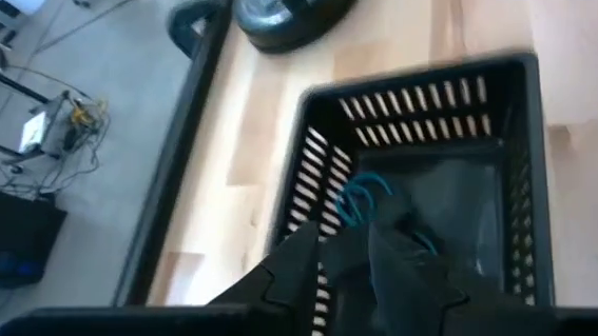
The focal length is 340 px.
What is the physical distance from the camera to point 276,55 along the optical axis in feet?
1.028

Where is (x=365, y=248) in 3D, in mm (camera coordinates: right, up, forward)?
(34, -41, 172)

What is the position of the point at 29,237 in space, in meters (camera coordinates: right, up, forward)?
(-1.574, -0.407, 2.030)

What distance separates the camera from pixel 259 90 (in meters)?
0.305

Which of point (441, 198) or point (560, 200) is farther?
point (441, 198)

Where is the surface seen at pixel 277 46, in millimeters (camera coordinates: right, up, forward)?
(-18, 107, 305)

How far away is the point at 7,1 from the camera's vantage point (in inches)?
164.45

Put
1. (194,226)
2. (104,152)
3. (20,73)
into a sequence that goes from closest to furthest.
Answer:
(194,226), (104,152), (20,73)

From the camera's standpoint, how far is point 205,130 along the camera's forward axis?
323 mm

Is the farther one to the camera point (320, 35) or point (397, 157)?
point (320, 35)

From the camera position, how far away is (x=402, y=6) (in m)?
0.257

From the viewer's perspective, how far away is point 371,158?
209 millimetres

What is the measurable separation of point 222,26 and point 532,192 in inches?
13.41

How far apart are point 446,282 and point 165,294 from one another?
24.7 cm

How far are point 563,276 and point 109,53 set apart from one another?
11.345ft

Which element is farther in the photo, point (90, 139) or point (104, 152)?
point (90, 139)

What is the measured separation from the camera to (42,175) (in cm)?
256.2

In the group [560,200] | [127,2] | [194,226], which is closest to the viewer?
[560,200]

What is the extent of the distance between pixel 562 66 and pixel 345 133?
0.121 meters

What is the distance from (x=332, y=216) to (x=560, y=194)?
11.2cm

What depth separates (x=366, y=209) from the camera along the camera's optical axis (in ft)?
0.634

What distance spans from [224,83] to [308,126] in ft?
0.587

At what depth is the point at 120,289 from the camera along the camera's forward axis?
0.267 meters
